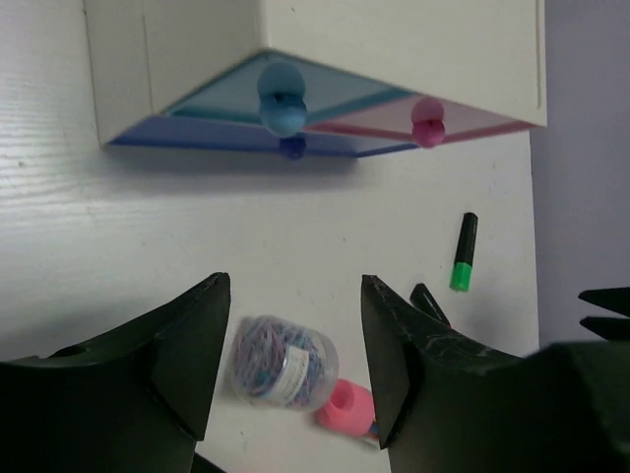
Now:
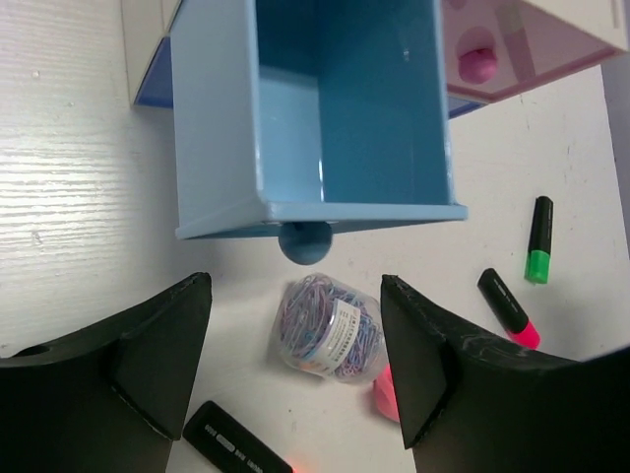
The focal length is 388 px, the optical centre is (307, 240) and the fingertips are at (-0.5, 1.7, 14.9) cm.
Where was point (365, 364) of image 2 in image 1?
[312, 395]
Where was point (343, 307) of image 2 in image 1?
[294, 353]
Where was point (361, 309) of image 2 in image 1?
[309, 347]
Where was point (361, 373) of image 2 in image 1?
[308, 403]
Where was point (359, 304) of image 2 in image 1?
[307, 339]
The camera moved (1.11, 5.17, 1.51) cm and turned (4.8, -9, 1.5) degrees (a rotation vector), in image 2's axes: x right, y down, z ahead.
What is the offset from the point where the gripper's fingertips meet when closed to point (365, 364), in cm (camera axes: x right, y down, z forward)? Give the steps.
In image 1: (312, 395)
Lens distortion: small
Without the rotation = (312, 395) rotated by (-4.8, 9, -1.5) degrees = (380, 436)
Shift in y = 436 - 364 = 72 px
Pixels from centre = 436 - 240 = 196 px
Depth = (focal length × move down - pixels from centre × move ahead) / shift = (388 × 5.17 - 196 × 1.51) / 72 = (2005.96 - 295.96) / 72 = 1710 / 72 = 23.8 cm
Right of the camera = (x - centre x) × depth / focal length = (365 - 307) × 23.8 / 388 = 3.6 cm
Down from the camera = (y - centre y) × depth / focal length = (364 - 240) × 23.8 / 388 = 7.6 cm
From the fingertips = (right, down, depth) - fingertips = (3.6, 7.6, 23.8) - (-0.5, 1.7, 14.9) = (4.1, 5.9, 8.9) cm
If I closed now, would that point be between the fingertips? no
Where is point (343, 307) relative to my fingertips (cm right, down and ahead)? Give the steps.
In image 1: (294, 353)
Lens distortion: small
Without the rotation = (294, 353) rotated by (-4.8, 9, -1.5) degrees = (359, 390)
Shift in y = 390 - 307 = 83 px
Pixels from centre = 390 - 240 = 150 px
Depth = (focal length × move down - pixels from centre × move ahead) / shift = (388 × 5.17 - 150 × 1.51) / 83 = (2005.96 - 226.5) / 83 = 1779.46 / 83 = 21.4 cm
Right of the camera = (x - centre x) × depth / focal length = (343 - 307) × 21.4 / 388 = 2.0 cm
Down from the camera = (y - centre y) × depth / focal length = (307 - 240) × 21.4 / 388 = 3.7 cm
From the fingertips = (right, down, depth) - fingertips = (2.0, 3.7, 21.4) - (-0.5, 1.7, 14.9) = (2.5, 2.0, 6.5) cm
If I closed now, would that point be between the fingertips? no
